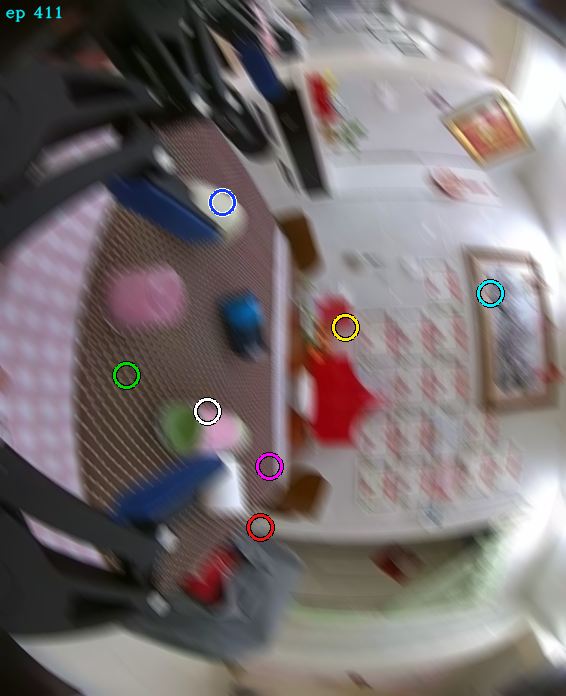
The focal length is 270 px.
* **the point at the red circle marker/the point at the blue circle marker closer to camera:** point at the blue circle marker
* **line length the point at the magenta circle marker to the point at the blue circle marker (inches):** 24.5
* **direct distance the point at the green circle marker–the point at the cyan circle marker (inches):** 68.4
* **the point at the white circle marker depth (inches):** 12.4
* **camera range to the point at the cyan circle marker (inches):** 50.4
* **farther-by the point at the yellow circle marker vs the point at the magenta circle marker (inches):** 31.6
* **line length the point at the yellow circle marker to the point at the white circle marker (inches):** 48.5
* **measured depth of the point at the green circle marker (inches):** 9.8
